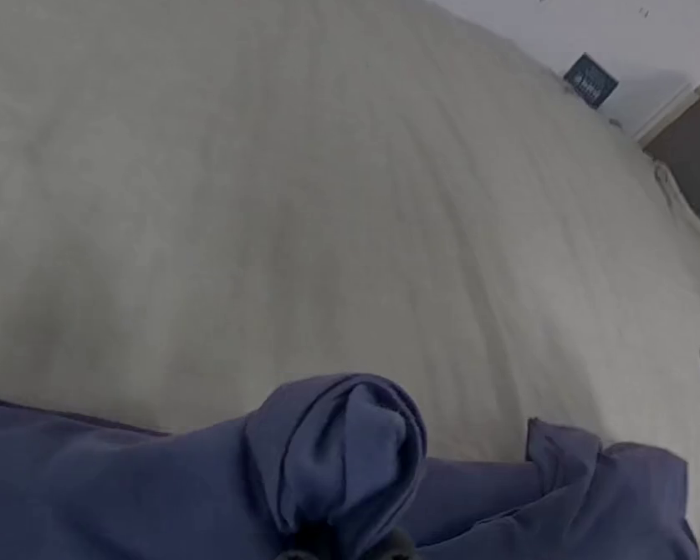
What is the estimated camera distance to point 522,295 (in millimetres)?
391

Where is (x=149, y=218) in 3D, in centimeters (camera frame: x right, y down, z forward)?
(-10.5, -3.4, 23.5)

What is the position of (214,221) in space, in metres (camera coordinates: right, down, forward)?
(-0.075, -0.034, 0.258)

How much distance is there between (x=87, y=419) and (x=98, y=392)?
1.3 cm

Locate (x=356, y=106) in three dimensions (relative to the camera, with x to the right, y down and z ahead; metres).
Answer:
(0.006, -0.158, 0.415)

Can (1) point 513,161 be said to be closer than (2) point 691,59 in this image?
Yes

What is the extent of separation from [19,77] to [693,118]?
1.57 meters

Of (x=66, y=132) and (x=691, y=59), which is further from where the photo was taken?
(x=691, y=59)

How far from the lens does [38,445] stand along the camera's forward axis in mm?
138

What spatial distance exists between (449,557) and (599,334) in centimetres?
34.0

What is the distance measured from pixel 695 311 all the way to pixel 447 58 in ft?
1.97

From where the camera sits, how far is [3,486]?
0.12 m

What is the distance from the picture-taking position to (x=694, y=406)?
0.51 m

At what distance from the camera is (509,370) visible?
326 mm

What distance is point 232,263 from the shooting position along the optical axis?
249 mm

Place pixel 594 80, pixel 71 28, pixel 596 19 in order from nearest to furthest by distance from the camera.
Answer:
pixel 71 28, pixel 596 19, pixel 594 80

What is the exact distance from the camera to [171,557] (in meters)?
0.13

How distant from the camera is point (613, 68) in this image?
1179 mm

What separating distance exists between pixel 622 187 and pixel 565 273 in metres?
0.49

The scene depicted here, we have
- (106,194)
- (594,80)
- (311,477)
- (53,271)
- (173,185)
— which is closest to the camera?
(311,477)

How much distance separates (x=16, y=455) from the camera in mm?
132

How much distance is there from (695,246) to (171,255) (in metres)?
1.15

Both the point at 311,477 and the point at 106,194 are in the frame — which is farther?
the point at 106,194
